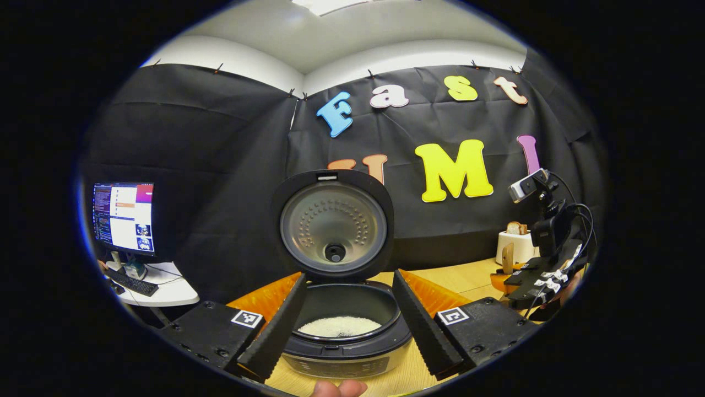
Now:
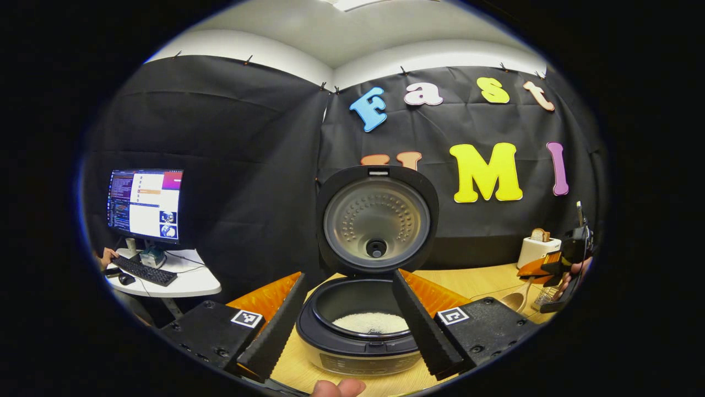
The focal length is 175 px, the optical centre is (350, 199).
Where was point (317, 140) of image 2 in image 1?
[285, 147]
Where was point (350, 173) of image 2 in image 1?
[299, 179]
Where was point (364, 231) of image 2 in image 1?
[321, 237]
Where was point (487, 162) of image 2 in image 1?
[454, 160]
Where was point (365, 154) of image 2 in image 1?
[332, 160]
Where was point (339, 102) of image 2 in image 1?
[307, 109]
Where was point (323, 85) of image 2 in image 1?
[291, 91]
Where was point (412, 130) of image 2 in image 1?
[378, 133]
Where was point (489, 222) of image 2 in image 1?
[460, 219]
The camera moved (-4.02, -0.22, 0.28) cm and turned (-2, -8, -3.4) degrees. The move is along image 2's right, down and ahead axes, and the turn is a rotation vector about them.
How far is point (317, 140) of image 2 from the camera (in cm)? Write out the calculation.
Match in image 1: (285, 147)
Lens distortion: too large to triangulate
Depth by eye ≈ 105.8 cm
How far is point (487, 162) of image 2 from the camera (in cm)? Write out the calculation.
Match in image 1: (454, 160)
Lens distortion: too large to triangulate
Depth by eye ≈ 56.5 cm
